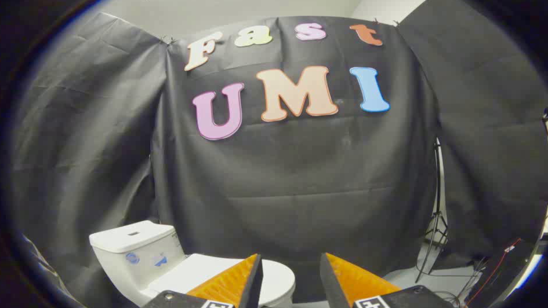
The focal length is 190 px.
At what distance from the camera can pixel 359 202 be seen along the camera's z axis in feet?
2.277

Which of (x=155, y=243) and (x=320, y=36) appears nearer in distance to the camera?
(x=155, y=243)

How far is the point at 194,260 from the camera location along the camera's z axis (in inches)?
21.75

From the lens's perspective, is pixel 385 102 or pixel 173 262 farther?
pixel 385 102

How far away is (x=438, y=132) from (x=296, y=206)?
0.950 meters

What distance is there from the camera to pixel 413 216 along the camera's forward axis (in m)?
0.708

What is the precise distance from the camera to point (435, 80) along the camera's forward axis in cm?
71.5

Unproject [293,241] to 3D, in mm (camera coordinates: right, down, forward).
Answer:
(77, 427, 711)

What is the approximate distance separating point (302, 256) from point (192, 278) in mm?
500

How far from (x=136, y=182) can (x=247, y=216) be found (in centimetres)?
56.0

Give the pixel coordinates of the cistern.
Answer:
[135, 249]

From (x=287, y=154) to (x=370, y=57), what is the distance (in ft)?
2.593

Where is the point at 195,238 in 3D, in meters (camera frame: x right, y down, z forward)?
(-0.406, 0.464, 0.775)

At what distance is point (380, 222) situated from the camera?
0.681 metres

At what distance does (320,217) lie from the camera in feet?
2.322

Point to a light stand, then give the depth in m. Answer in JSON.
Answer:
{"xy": [435, 215], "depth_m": 0.739}

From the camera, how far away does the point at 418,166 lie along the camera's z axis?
0.706m

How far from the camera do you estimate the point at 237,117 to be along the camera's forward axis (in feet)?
2.640
